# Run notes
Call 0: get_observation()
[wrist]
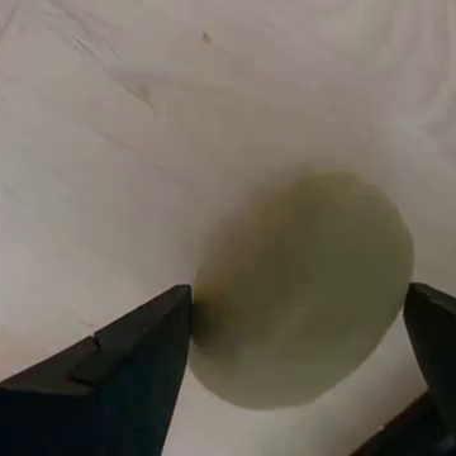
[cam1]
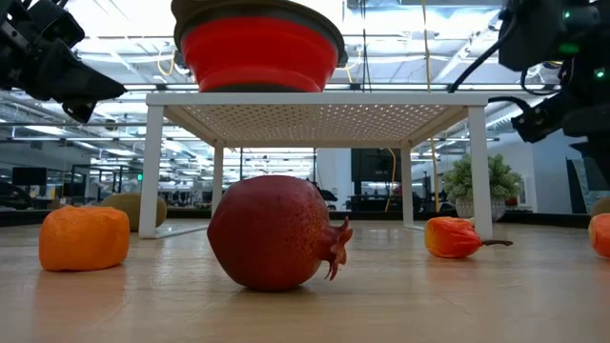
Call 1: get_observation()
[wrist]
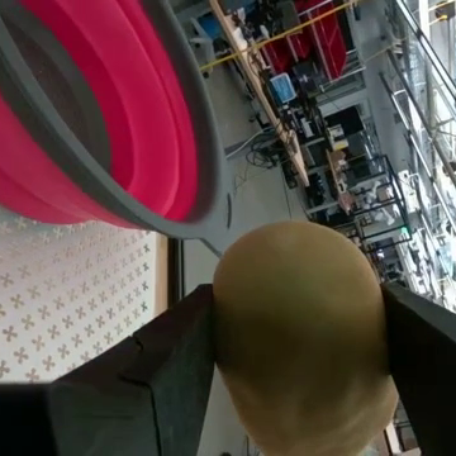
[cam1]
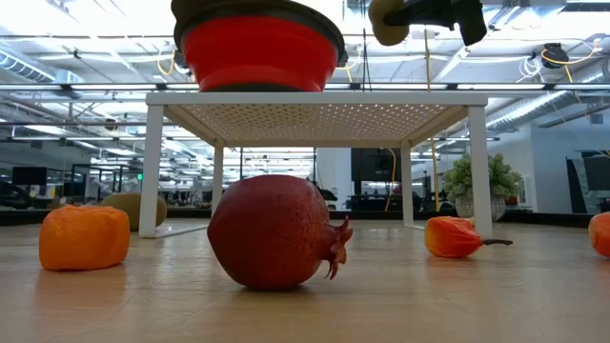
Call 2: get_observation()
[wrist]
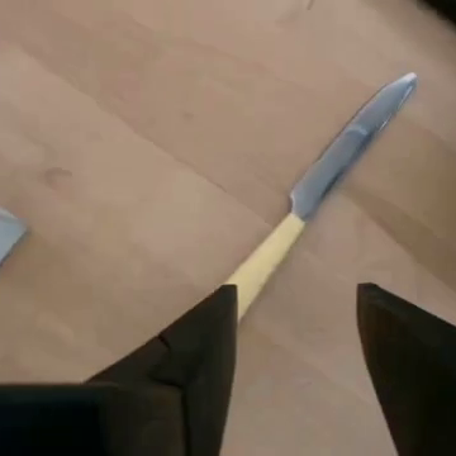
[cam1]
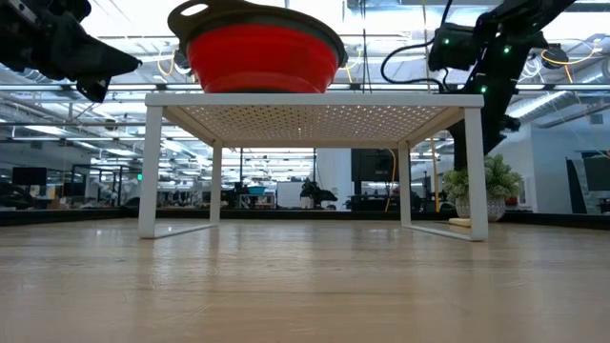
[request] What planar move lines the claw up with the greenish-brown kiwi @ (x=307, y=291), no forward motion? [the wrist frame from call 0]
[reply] 0.1 inches to the right, 0.1 inches up
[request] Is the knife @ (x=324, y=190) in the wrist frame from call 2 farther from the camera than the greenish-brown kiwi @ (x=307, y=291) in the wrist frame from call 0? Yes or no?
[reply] Yes
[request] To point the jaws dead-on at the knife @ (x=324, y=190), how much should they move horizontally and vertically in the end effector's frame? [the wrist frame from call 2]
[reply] 0.9 inches to the right, 0.1 inches up
